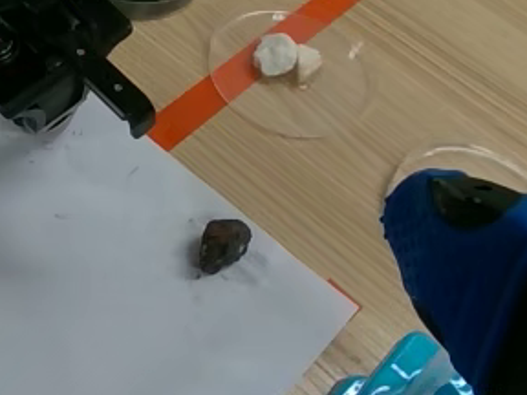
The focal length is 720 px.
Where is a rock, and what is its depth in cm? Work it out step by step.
Pixel: (225, 238)
Endpoints: (200, 246), (247, 246)
Span in pixels = 247 - 200 = 47 px
Real span ≈ 2.0 cm
Distance from the camera = focal length × real span / span in pixels = 720 × 2.0 / 47 = 30.6 cm
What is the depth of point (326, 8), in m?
0.42
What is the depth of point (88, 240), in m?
0.32
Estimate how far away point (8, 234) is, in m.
0.31
